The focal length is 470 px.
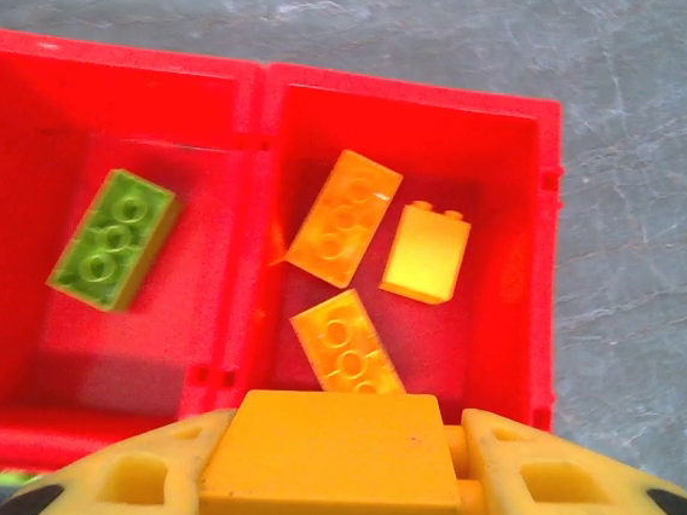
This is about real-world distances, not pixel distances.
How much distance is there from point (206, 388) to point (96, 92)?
14.0 cm

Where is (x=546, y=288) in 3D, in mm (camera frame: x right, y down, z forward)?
(76, 12, 174)

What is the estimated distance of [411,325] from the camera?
248 millimetres

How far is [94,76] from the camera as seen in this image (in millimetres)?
195

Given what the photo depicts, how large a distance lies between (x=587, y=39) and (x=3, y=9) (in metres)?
0.345

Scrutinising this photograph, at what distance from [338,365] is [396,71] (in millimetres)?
170

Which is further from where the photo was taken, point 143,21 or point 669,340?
point 143,21

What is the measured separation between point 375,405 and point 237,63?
0.506ft

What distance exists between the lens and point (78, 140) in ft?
0.827

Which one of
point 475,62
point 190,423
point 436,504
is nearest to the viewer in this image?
point 436,504

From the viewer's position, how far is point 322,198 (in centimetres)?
23.2

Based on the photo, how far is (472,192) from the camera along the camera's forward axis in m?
0.256

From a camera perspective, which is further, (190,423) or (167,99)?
(167,99)

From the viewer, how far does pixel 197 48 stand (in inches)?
10.82

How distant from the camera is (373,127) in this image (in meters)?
0.209

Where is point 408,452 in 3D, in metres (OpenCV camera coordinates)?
(0.010, 0.030, 0.072)

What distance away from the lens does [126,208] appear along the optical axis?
0.235 m
